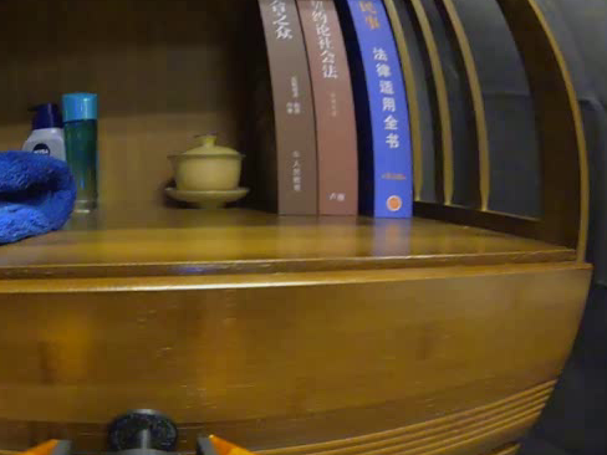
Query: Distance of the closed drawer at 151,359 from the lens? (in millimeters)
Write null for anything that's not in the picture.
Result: 127
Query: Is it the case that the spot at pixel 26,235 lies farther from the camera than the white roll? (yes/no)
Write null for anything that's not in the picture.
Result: null
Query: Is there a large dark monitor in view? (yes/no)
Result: No.
